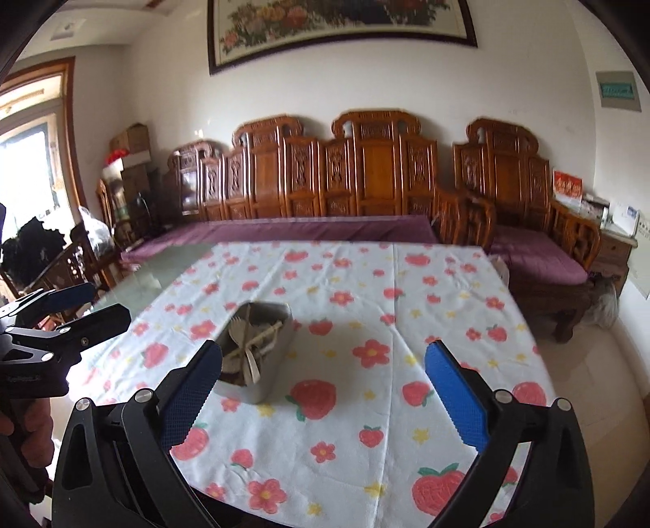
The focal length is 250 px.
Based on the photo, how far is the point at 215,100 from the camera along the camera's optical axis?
1.373m

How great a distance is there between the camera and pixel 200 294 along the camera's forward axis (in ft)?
2.169

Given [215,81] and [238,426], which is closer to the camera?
[238,426]

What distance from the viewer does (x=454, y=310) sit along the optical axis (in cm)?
50.7

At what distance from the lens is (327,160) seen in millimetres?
1376

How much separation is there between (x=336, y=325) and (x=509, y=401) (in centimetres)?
45.6

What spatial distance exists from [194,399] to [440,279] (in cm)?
64.4

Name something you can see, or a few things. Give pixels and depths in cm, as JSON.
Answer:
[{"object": "wooden armchair", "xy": [527, 195], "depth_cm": 107.6}]

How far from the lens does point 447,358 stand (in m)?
0.095

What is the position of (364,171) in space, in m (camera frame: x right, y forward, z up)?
(0.233, 1.340, 0.588)

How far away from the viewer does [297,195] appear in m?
1.482

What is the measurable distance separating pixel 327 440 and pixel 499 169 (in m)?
1.550

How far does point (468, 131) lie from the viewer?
1092 mm

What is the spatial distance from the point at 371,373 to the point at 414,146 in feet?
4.210

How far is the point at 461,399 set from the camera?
7.7 cm

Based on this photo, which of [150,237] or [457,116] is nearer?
[457,116]

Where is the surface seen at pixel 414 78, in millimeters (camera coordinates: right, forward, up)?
(529, 1052, 1137)

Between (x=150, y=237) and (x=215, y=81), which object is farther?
(x=150, y=237)
